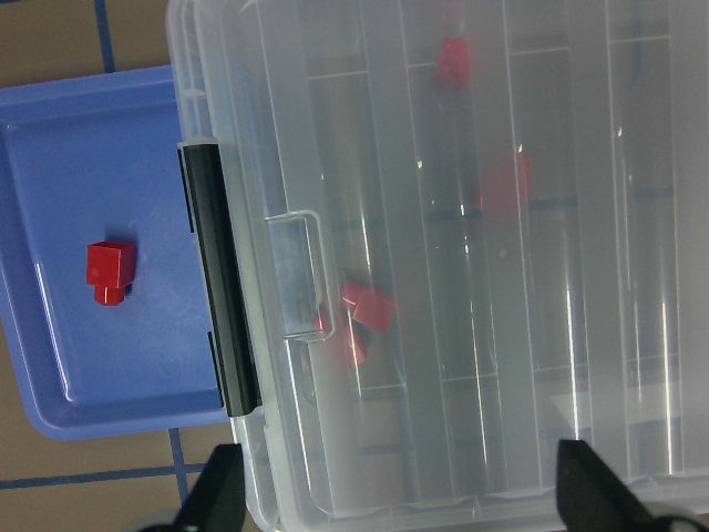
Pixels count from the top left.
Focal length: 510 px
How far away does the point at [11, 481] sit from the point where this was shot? 54.0 centimetres.
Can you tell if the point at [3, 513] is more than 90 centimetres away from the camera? Nope.
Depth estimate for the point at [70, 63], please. 46.9 centimetres.
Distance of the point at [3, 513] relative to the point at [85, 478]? 10.3 centimetres.
